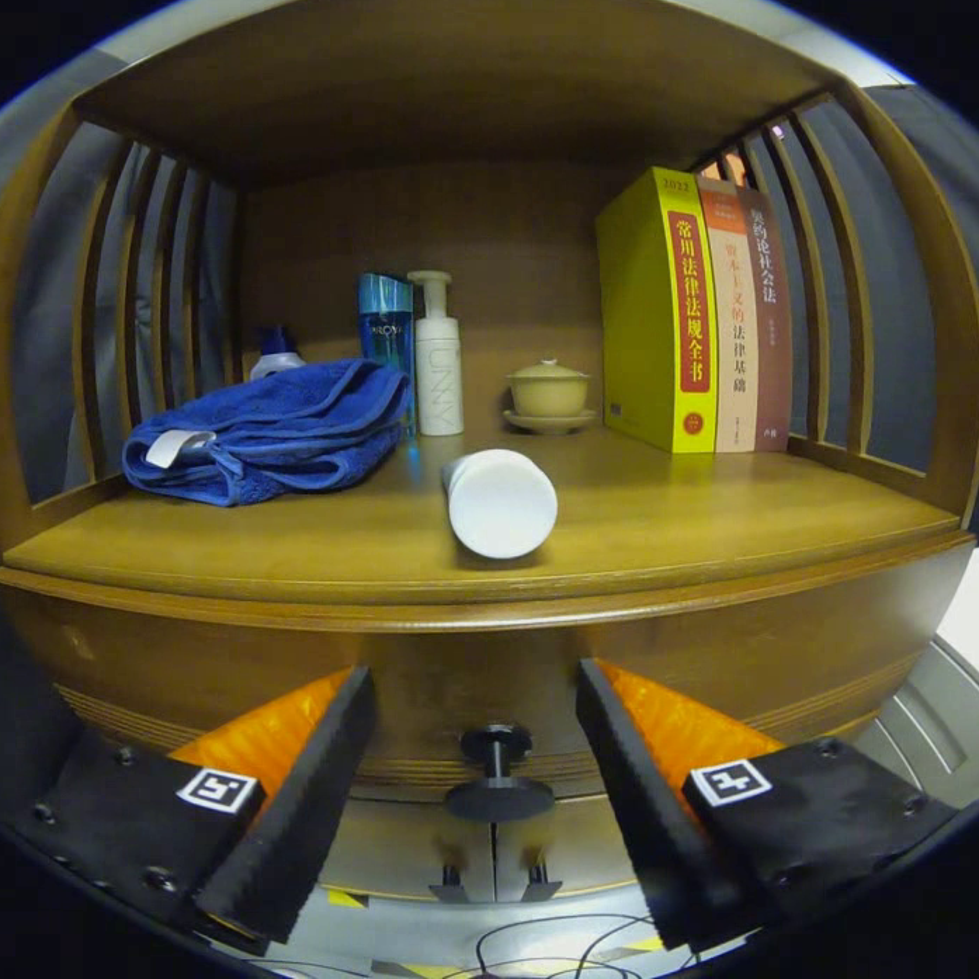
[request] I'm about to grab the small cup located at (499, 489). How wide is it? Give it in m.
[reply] Around 0.037 metres.
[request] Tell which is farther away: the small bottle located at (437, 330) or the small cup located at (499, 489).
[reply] The small bottle.
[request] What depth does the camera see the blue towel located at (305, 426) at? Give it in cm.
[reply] Around 24.8 centimetres.
